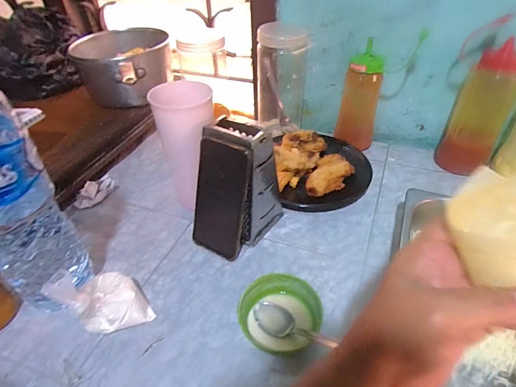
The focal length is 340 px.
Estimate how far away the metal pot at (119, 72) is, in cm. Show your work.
Endpoints: (68, 58), (171, 58)
Real size ≈ 20.6 cm
Apparent size = 171 - 68 = 103 px
Depth = focal length · real size / apparent size = 340 · 20.6 / 103 = 68.0 cm
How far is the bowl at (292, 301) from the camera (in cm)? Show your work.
Endpoints: (236, 312), (323, 312)
Real size ≈ 10.1 cm
Apparent size = 323 - 236 = 87 px
Depth = focal length · real size / apparent size = 340 · 10.1 / 87 = 39.5 cm
